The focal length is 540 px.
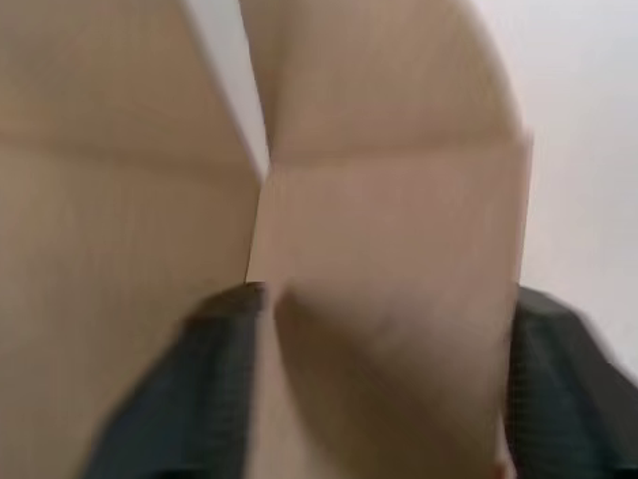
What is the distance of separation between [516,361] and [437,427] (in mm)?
16

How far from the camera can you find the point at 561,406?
6.3 centimetres

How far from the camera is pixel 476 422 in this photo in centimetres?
7.3

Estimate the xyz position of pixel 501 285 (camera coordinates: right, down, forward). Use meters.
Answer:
(0.026, 0.007, 0.077)

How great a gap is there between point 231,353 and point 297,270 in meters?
0.035

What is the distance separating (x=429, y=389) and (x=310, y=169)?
0.053m

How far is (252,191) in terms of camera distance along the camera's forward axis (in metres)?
0.132

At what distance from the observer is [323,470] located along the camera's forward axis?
3.55 inches

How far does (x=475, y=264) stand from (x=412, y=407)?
0.92 inches

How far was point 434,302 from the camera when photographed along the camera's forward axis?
82 millimetres

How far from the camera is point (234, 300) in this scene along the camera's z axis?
7.6 cm

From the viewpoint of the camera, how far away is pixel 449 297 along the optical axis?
0.263ft

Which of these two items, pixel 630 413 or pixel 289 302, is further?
pixel 289 302

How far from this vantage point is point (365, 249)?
0.096m

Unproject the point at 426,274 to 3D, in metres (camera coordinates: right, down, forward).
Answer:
(0.017, 0.005, 0.085)

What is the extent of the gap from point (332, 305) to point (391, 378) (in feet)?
0.063

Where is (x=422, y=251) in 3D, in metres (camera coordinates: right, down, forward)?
(0.017, 0.002, 0.086)

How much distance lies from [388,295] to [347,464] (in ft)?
0.093

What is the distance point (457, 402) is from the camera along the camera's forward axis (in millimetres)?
75
